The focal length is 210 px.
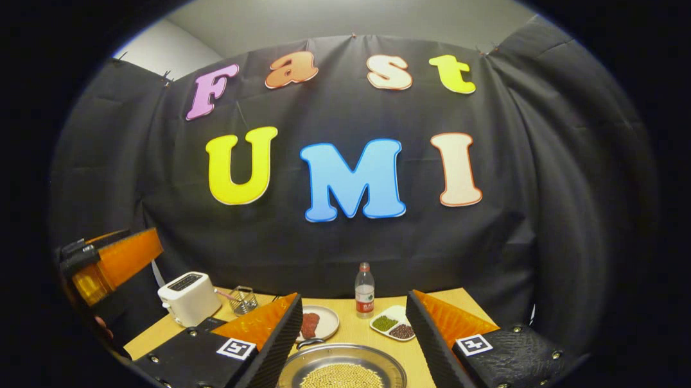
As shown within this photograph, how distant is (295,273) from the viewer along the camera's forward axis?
0.700 metres

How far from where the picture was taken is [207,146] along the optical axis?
694 mm

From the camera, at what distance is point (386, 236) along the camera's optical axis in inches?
26.73

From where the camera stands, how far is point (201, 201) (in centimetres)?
68.6

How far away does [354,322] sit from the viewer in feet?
1.718

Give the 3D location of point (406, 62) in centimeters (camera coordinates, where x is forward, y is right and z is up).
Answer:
(69.9, 25.7, 66.0)

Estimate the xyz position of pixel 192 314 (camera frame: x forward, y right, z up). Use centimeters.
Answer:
(38.4, -46.9, -39.2)

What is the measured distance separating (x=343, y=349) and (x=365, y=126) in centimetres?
76.9

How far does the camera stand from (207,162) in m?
0.694

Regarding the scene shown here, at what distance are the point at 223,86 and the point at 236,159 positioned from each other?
46.9 centimetres

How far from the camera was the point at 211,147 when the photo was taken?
27.33 inches

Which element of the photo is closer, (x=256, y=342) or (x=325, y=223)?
(x=256, y=342)

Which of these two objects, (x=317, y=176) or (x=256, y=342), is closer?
(x=256, y=342)

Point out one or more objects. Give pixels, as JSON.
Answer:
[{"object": "pot", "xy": [341, 381]}]

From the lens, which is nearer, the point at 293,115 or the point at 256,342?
the point at 256,342

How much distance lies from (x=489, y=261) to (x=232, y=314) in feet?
3.169

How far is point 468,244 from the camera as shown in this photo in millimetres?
636

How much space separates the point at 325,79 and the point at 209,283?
949mm
